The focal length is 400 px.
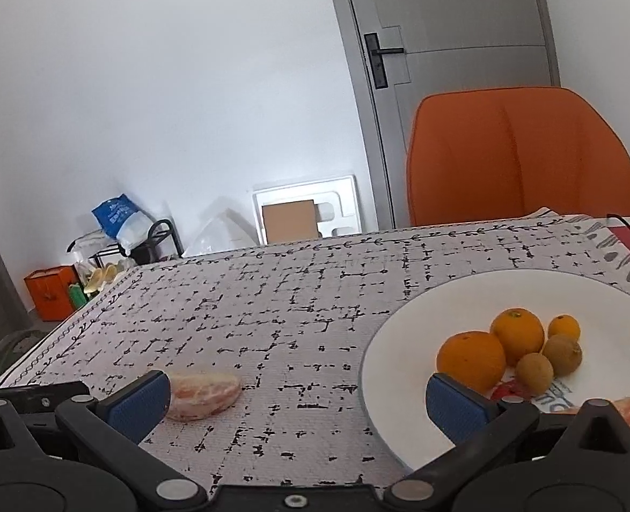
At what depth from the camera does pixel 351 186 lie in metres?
1.667

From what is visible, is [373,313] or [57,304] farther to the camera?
[57,304]

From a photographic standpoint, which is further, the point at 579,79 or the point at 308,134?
the point at 308,134

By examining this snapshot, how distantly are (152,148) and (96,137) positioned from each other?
357mm

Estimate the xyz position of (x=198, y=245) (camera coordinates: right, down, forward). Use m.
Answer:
(-0.511, -0.049, 1.713)

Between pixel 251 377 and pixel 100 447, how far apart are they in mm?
231

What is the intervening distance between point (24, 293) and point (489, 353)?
9.395 ft

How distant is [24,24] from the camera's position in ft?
5.072

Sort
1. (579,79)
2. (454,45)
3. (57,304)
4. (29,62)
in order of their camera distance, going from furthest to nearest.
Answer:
(57,304) > (29,62) > (454,45) > (579,79)

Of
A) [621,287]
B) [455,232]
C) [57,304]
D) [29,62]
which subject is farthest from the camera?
[57,304]

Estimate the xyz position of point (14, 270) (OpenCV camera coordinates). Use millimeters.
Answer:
(-2027, 66, 2160)

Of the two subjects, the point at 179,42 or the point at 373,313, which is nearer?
the point at 373,313

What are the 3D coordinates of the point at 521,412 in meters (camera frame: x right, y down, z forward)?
(0.048, 0.035, 0.078)

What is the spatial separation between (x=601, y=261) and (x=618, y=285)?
0.045 metres

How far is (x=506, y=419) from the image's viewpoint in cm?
7.6

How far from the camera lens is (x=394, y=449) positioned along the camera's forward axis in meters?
0.163

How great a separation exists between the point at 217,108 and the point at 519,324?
1.679m

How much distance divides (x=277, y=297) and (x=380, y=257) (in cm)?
11.8

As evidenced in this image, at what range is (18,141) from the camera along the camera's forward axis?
1.852 meters

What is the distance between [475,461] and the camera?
6.2 cm

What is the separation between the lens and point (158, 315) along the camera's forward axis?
414 millimetres

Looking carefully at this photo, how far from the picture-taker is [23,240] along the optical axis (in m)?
2.150

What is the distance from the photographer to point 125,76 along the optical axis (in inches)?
64.47
